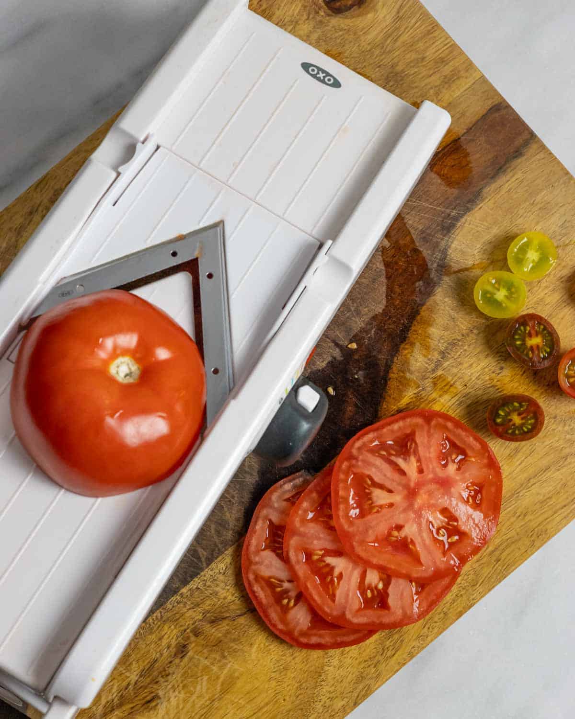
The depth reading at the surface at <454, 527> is 20 in.
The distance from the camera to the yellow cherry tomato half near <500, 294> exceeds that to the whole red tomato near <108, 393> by 5 in.
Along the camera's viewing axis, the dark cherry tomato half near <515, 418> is 21 in out.
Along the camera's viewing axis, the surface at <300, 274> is 18 in out.
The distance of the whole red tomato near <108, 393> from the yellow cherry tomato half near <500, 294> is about 9 in.
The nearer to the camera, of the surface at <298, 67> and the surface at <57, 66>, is the surface at <298, 67>.
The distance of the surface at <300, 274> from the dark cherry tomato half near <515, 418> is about 6 in.
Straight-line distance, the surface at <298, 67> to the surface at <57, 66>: 8 in.
